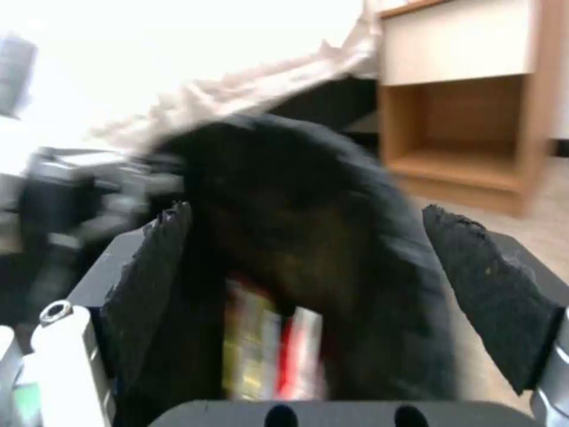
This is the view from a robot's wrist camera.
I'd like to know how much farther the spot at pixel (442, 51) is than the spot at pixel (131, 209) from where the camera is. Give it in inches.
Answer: 21.9 inches
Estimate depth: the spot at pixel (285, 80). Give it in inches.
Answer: 28.4 inches
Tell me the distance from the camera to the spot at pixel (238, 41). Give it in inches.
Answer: 23.7 inches
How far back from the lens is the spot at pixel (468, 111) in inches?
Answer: 41.0 inches
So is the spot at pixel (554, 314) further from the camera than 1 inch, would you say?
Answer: Yes
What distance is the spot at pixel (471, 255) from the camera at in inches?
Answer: 3.7 inches
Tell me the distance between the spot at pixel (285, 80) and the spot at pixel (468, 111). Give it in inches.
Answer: 29.1 inches
